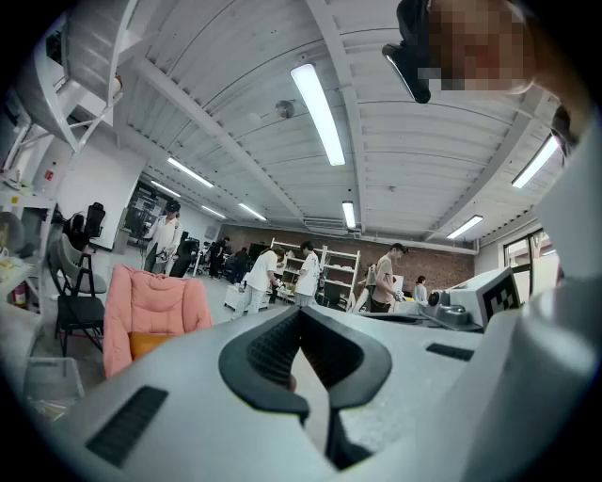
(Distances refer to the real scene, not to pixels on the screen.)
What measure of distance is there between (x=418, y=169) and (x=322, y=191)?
6.353 feet

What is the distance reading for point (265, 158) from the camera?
2409mm

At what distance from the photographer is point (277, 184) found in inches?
127.70

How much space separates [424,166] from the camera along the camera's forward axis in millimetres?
1548

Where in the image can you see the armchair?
(155,316)

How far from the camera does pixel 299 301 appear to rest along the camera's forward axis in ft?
6.770

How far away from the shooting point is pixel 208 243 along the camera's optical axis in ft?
15.481

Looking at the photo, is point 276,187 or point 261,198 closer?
point 276,187

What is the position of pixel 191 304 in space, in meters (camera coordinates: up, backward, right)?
(-0.450, -0.794, -0.754)

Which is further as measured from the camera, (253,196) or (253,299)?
(253,196)

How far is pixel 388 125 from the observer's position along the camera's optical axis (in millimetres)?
1238

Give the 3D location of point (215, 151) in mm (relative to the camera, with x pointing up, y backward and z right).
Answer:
(1774, -2334, -1691)

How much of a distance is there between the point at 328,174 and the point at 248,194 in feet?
8.714

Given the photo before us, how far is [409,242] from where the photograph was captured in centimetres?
362.8

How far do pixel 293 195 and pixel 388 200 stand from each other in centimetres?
228.8

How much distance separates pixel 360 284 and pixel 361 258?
0.834 metres

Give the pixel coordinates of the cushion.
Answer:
[149,344]

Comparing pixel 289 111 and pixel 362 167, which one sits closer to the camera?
pixel 289 111

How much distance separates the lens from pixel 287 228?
17.505ft
